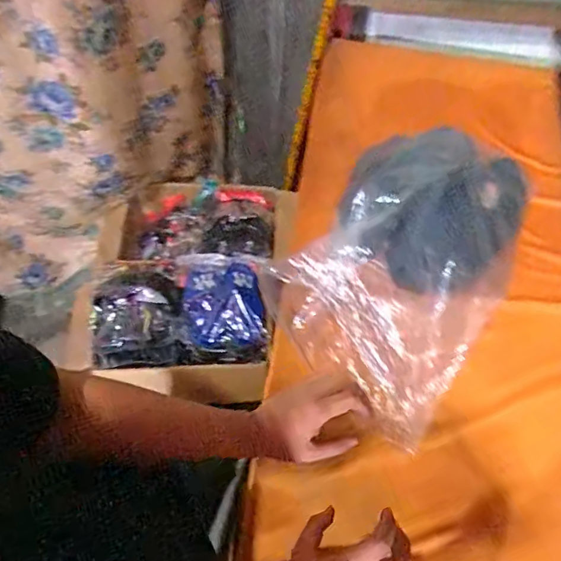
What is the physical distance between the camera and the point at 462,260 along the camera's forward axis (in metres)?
0.71

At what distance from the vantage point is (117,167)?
109.9cm

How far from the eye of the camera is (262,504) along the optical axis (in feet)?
2.20

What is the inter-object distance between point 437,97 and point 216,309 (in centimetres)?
73.3

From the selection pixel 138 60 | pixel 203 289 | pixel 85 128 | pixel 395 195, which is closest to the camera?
pixel 395 195

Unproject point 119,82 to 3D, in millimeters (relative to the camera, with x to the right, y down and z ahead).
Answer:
(-302, -372, 895)

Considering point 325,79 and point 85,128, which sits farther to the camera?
point 325,79

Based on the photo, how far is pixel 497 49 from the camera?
1.06 metres

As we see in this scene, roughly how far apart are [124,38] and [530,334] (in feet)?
2.70

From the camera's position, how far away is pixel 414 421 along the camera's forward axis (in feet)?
2.43

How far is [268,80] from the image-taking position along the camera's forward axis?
1244 mm

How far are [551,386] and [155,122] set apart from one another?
3.020 feet

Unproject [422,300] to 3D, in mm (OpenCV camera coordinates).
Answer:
(209, 30, 702)

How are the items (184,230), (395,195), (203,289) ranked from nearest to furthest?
(395,195)
(203,289)
(184,230)

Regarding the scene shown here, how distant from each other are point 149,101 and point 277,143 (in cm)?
51.7

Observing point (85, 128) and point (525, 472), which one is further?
point (85, 128)

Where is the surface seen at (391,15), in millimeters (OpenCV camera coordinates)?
(240, -574, 1032)

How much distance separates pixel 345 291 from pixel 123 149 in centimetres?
69.9

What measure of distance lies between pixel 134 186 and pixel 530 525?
109.6 centimetres

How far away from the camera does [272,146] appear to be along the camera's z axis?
143.7 centimetres

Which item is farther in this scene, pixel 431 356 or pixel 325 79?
pixel 325 79

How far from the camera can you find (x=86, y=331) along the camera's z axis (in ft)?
3.74

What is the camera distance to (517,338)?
76.7 centimetres
